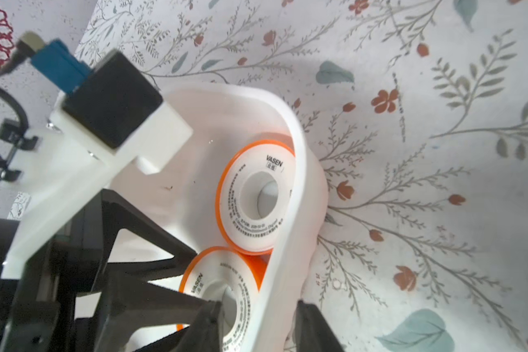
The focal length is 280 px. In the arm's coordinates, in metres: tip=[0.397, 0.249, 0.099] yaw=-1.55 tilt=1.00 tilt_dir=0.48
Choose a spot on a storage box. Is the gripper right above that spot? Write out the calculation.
Storage box: at (302, 179)
Spot straight below the gripper: (341, 307)
Gap right in the picture ~ 0.007 m, after correcting for the viewing angle (in raw pixels, the point is left of the landing spot)
Gap up in the picture ~ 0.055 m
Picture right, in the arm's axes = (cos(yaw), sin(yaw)) = (cos(-1.55), sin(-1.55)) = (0.021, -1.000)
Picture up, in the arm's axes = (-sin(yaw), cos(yaw)) = (1.000, 0.021)
Move = gap right * picture right + gap up * picture up = 0.007 * (0.021, -1.000) + 0.055 * (1.000, 0.021) = (0.055, -0.006) m
New position = tip + move = (0.397, 0.249) + (0.055, -0.006) = (0.452, 0.243) m
Length of the move = sqrt(0.055**2 + (-0.006)**2) = 0.055 m
Lined up (within 0.02 m)? 0.055 >= 0.02, so no
